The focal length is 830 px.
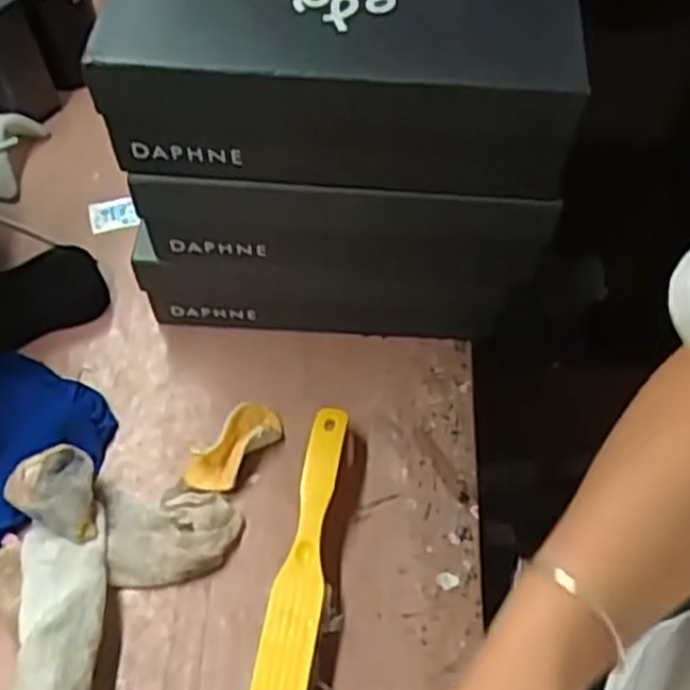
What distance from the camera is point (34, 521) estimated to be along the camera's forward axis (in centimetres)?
60.7

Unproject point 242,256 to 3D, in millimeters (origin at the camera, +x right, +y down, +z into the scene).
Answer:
(-77, -67, 628)

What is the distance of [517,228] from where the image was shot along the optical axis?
591mm

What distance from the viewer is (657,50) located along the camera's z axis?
1.096 meters

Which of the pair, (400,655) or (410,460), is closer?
(400,655)

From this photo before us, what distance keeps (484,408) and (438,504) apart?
0.461 meters

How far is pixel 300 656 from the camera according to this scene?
0.555m

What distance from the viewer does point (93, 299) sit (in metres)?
0.725

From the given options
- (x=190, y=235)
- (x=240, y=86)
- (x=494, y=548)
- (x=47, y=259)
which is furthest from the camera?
(x=494, y=548)

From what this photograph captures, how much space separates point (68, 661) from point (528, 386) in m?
0.679

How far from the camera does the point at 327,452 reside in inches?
24.42

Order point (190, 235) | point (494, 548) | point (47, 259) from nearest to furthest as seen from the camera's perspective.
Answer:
point (190, 235) → point (47, 259) → point (494, 548)

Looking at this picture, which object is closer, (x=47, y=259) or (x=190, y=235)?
(x=190, y=235)

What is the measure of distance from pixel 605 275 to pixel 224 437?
97.1cm

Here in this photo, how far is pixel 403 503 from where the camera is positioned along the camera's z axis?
0.640 metres

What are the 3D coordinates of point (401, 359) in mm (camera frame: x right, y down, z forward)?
(50, 13, 727)

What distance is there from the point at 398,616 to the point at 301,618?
76mm

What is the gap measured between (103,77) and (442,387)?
1.185 ft

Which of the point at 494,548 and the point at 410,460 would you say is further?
the point at 494,548

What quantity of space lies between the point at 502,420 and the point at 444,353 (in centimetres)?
43.6

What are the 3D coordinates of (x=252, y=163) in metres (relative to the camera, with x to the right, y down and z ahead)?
(-0.061, -0.119, 0.543)

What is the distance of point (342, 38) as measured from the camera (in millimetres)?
516

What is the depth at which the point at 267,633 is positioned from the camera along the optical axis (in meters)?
0.566
